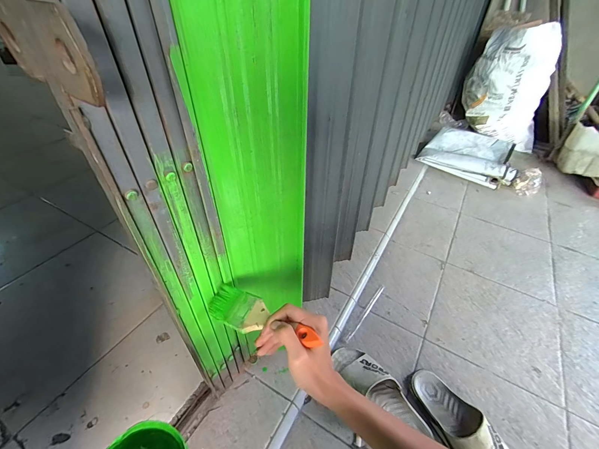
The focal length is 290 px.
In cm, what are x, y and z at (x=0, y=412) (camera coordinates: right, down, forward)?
(-55.8, 35.0, 53.7)

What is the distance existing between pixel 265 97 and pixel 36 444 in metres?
0.70

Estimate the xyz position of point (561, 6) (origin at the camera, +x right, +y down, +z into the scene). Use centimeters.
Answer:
(106.3, -88.5, 117.5)

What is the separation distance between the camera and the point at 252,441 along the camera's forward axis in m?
0.53

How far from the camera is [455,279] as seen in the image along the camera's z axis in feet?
2.78

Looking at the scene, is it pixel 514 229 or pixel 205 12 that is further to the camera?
pixel 514 229

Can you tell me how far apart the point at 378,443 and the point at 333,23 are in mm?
489

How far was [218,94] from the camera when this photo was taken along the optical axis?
0.27 m

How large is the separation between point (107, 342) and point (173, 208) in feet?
1.75

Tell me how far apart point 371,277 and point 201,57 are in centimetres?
73.1

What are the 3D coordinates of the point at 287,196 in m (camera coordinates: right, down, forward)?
(-0.016, -0.036, 0.366)

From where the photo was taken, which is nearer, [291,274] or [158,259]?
[158,259]

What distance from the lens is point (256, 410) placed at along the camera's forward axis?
56.8cm

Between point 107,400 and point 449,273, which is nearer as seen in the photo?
point 107,400

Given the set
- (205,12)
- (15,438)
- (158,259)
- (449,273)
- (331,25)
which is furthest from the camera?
(449,273)

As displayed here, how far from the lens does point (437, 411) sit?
0.58m

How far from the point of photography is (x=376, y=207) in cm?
100.5

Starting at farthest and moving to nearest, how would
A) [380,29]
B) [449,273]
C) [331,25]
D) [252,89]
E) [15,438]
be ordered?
1. [449,273]
2. [15,438]
3. [380,29]
4. [331,25]
5. [252,89]

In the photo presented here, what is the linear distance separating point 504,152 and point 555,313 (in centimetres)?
73.3

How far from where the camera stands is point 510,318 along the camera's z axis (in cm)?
76.0

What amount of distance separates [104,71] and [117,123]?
0.04m

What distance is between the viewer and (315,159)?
0.47 metres

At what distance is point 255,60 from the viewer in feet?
0.85
